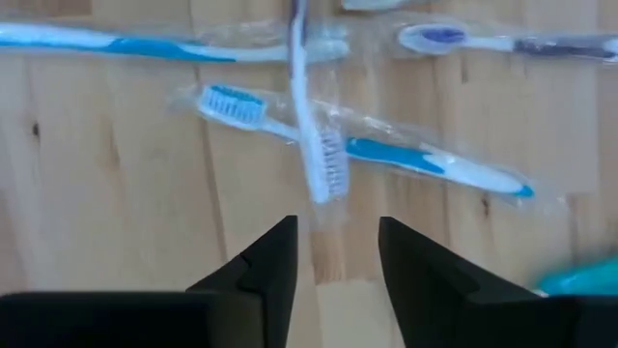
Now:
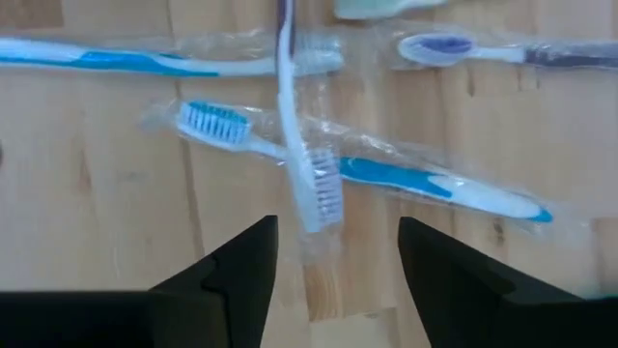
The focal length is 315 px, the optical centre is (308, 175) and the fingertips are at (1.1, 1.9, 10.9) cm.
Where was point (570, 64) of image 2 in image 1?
[555, 53]
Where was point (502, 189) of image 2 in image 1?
[489, 167]
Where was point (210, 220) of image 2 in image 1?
[226, 193]
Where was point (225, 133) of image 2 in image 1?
[242, 114]
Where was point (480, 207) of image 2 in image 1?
[469, 183]
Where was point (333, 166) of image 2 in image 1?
[340, 145]
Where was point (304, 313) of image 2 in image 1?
[311, 277]
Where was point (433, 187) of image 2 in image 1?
[427, 164]
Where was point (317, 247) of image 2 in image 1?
[325, 216]
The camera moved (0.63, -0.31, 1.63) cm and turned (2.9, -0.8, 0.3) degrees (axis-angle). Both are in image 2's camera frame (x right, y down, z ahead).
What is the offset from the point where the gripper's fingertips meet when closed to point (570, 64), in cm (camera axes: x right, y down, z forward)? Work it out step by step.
In image 1: (555, 53)
Lens distortion: small
With the camera's turn undone = (555, 53) rotated by (-2.9, 0.8, -0.3) degrees = (557, 68)
Disparity in x = 557 - 570 = -13 px
Pixels from centre = 557 - 308 = 249 px
Depth = (focal length * move right - pixels from centre * move ahead) / disparity = (315 * 0.63 - 249 * 1.63) / (-13) = (198.45 - 405.87) / (-13) = -207.42 / (-13) = 16.0 cm
Right of the camera: about 13.5 cm
Down from the camera: about -5.7 cm
Offset = (right, down, depth) - fingertips = (13.5, -5.7, 16.0) - (1.1, 1.9, 10.9) = (12.4, -7.6, 5.1) cm
Between the fingers? no
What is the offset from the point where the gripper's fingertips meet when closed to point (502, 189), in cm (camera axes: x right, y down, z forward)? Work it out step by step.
In image 1: (489, 167)
Lens distortion: small
With the camera's turn undone = (489, 167) rotated by (-2.9, 0.8, -0.3) degrees = (495, 182)
Disparity in x = 495 - 502 = -7 px, too small to triangulate
Estimated depth: about 15.4 cm
Right of the camera = (x - centre x) * depth / focal length = (502 - 308) * 15.4 / 315 = 9.5 cm
Down from the camera = (y - centre y) * depth / focal length = (189 - 175) * 15.4 / 315 = 0.7 cm
Offset = (right, down, depth) - fingertips = (9.5, 0.7, 15.4) - (1.1, 1.9, 10.9) = (8.4, -1.2, 4.5) cm
Between the fingers? no
